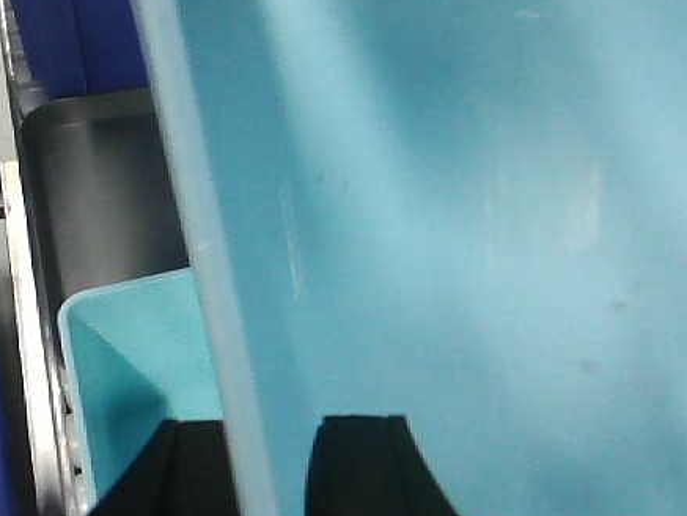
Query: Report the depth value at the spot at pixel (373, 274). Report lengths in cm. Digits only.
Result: 20.4
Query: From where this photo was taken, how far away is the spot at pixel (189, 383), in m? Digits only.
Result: 0.453
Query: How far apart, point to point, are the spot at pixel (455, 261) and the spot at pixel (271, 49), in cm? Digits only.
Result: 7.8
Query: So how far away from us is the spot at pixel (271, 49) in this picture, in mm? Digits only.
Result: 218
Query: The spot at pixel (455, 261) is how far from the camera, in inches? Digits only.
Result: 8.2
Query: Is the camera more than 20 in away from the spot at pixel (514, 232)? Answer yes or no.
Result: No
